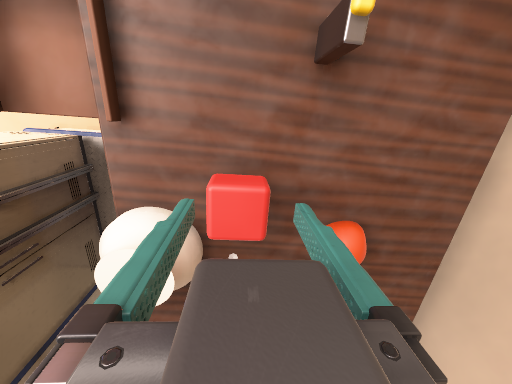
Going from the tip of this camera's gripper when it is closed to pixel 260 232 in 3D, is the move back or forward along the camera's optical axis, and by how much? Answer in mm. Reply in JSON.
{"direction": "forward", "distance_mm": 67}

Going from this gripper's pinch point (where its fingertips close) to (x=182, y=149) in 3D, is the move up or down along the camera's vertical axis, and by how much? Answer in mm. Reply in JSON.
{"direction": "up", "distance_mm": 73}

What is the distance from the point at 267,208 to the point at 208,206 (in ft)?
0.21

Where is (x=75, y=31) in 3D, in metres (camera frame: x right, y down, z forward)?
(-0.219, -0.195, 0.249)

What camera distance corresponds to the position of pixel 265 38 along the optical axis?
0.795 ft

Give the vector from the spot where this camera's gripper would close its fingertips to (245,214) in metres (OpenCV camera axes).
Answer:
(-0.003, 0.010, 0.057)

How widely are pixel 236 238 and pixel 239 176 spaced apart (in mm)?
73

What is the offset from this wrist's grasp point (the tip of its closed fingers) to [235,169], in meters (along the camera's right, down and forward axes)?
(-0.021, -0.047, 0.128)

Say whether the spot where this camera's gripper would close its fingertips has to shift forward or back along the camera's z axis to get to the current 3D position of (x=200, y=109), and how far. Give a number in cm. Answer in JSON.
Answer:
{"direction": "forward", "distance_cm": 9.7}

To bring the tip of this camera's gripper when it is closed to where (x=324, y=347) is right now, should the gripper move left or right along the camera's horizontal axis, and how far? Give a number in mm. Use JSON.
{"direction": "right", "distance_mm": 19}

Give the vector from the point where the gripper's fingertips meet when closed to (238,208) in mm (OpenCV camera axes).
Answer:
(-10, 3, 54)

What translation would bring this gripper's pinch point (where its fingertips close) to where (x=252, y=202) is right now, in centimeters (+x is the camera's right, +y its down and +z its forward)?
(0.5, -0.4, 5.3)

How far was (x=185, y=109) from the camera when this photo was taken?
0.26 metres

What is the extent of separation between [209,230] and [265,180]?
8.6 cm

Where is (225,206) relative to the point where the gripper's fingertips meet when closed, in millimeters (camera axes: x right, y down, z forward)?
(-24, 1, 53)

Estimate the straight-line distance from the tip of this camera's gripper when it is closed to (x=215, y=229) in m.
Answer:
0.08

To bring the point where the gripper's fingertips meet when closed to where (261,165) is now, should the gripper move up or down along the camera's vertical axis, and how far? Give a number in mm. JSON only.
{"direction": "up", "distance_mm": 53}

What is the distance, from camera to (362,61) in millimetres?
257

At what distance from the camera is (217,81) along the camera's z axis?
0.26 metres

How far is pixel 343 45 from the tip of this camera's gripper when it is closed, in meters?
0.17
